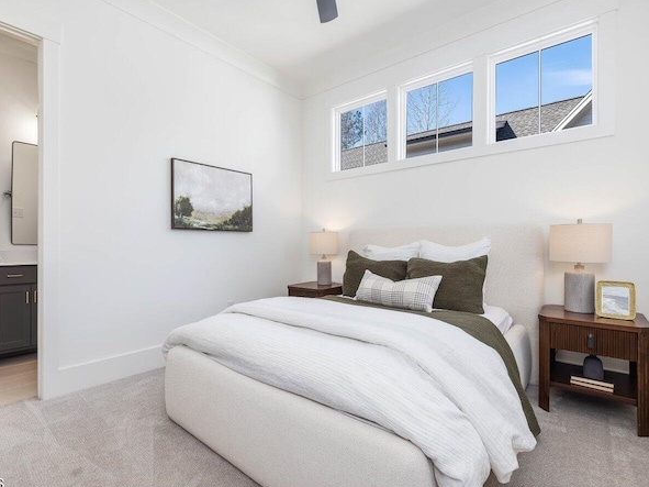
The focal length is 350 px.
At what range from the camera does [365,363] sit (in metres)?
1.31

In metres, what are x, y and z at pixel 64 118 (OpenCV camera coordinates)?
(-1.85, -0.89, 2.41)

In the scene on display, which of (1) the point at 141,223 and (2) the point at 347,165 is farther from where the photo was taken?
(2) the point at 347,165

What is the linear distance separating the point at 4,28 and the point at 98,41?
1.80 feet

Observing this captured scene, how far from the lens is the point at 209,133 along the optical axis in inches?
132

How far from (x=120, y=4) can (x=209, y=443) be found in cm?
321

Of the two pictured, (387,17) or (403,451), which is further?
(387,17)

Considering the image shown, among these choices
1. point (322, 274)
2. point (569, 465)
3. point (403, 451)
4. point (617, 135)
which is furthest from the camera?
point (322, 274)

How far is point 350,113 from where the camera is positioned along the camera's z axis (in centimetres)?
410

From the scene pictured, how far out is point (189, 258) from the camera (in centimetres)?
320

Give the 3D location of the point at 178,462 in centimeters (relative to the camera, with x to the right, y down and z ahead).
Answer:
(-70, 105, 165)

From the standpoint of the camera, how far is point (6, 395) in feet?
7.83

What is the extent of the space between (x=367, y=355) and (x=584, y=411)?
181 centimetres

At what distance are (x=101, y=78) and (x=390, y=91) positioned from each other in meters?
2.61

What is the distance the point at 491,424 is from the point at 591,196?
2.12 meters

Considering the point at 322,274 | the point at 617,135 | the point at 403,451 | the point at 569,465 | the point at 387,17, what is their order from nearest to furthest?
the point at 403,451
the point at 569,465
the point at 617,135
the point at 387,17
the point at 322,274

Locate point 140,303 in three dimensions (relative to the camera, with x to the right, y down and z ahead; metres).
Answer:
(-1.54, 0.50, 2.85)

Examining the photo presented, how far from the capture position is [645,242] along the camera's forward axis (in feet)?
7.85

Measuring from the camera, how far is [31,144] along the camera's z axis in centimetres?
351

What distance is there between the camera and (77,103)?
8.12ft

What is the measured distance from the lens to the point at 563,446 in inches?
72.0

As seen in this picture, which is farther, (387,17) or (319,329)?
(387,17)

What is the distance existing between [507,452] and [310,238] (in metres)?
2.83
